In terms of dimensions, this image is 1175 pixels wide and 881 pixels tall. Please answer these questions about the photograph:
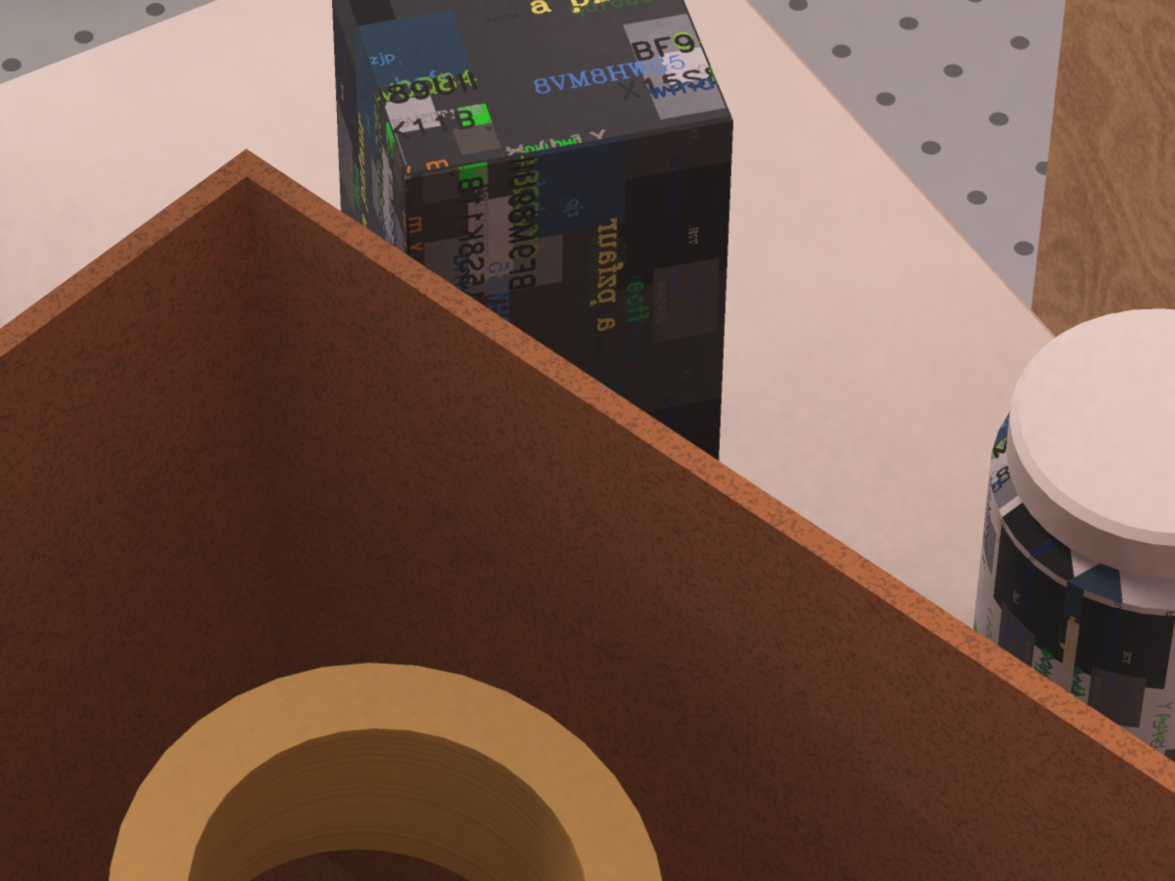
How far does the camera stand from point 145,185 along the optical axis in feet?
4.22

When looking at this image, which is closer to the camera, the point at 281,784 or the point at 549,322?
the point at 281,784

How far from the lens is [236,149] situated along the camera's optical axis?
129.6cm

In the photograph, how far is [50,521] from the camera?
0.99m

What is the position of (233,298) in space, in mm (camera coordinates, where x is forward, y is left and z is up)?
(996, 74, 30)

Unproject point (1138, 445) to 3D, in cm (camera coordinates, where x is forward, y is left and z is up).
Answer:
(107.7, -12.4, -0.1)

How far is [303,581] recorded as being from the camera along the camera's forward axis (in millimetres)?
1059

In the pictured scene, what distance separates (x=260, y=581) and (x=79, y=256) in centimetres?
22.6

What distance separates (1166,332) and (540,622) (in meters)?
0.19

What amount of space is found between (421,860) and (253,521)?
98 mm

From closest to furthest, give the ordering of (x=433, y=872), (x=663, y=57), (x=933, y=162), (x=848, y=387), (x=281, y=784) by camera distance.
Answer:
1. (x=281, y=784)
2. (x=663, y=57)
3. (x=433, y=872)
4. (x=848, y=387)
5. (x=933, y=162)

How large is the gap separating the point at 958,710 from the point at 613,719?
0.11 meters

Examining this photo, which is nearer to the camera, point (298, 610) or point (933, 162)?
point (298, 610)

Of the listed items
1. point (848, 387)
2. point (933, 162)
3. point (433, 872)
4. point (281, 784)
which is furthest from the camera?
point (933, 162)

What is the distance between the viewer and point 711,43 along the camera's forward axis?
4.349ft

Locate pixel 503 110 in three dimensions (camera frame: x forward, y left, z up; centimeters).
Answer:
(100.6, 1.8, 7.0)

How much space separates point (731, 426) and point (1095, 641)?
6.74 inches

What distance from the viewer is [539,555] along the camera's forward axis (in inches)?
38.60

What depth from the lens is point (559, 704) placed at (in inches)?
39.76

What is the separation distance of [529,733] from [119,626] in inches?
5.55

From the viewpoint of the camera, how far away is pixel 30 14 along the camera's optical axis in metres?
2.72

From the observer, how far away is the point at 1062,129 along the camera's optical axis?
1603 mm
